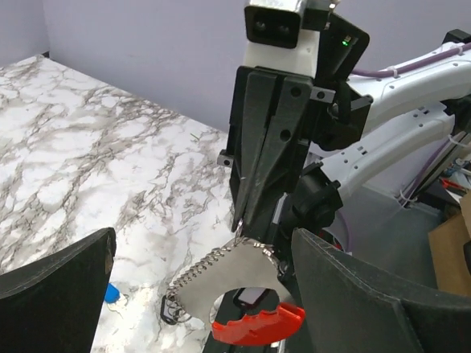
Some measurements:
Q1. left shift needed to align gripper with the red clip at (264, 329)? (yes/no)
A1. No.

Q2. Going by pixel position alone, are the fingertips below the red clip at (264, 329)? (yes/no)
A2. No.

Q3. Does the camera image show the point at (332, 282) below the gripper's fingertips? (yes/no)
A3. Yes.

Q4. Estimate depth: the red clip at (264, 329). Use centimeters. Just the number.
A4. 25.2

